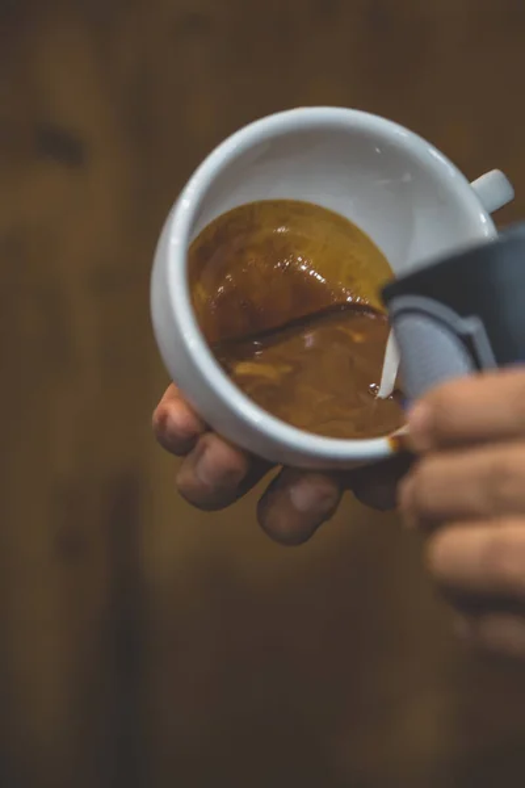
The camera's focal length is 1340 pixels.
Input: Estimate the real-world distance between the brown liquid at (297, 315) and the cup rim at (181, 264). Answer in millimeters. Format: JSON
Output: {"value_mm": 65}
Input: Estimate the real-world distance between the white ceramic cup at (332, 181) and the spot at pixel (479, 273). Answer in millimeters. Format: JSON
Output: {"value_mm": 102}
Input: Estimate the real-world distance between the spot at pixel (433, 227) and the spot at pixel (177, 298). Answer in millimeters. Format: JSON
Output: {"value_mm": 86}
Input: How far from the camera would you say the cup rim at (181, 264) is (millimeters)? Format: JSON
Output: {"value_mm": 368}
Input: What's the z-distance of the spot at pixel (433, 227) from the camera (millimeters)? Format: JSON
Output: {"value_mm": 400}
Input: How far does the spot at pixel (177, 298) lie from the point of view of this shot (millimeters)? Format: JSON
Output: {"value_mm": 365}
